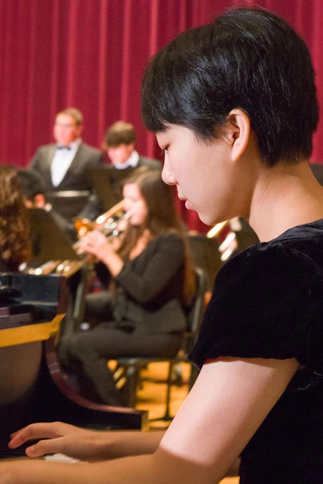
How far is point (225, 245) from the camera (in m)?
4.539
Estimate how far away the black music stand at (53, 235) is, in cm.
405.9
